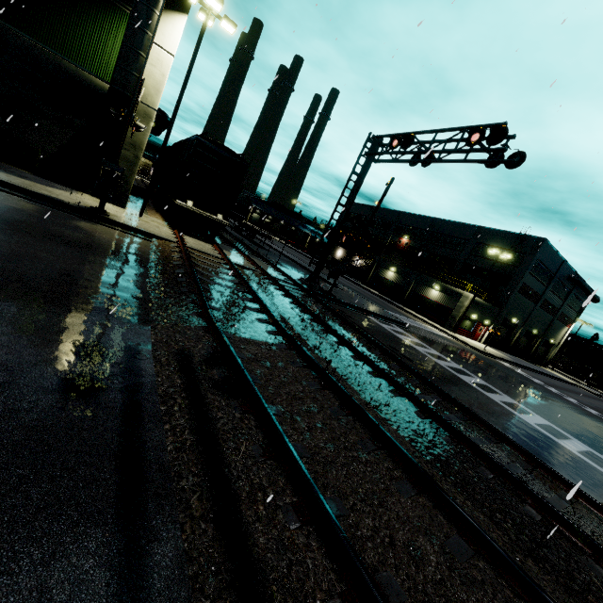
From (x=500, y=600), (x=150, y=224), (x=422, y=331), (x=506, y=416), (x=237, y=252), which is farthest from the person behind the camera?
(x=422, y=331)

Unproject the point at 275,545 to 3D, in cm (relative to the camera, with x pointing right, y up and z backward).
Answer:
(-23, -213, -262)

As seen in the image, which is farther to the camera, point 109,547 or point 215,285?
point 215,285

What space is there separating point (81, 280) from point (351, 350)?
7023 millimetres

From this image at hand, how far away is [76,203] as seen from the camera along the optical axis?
11523 millimetres

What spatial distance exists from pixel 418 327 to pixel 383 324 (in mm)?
9315

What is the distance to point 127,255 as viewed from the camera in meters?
9.13

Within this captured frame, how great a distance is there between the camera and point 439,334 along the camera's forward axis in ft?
96.6

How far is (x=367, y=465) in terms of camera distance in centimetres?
429

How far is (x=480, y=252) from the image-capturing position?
4309 centimetres

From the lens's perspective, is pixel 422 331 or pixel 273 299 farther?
pixel 422 331

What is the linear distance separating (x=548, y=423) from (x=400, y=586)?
1433 centimetres

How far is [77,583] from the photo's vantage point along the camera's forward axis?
1.98 m

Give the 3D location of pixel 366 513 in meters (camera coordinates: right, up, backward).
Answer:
(0.74, -2.41, -3.42)

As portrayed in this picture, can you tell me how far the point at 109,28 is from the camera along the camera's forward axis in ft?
42.0

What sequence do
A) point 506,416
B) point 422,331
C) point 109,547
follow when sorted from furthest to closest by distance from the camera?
point 422,331 → point 506,416 → point 109,547

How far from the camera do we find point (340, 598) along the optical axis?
2.38 metres

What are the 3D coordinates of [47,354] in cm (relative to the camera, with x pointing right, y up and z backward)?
(-321, -67, -381)

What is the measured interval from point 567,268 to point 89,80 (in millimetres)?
56155

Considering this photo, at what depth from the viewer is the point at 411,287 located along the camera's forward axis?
4119 centimetres

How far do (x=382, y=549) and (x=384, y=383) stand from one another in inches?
197

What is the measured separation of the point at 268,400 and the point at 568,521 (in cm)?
508
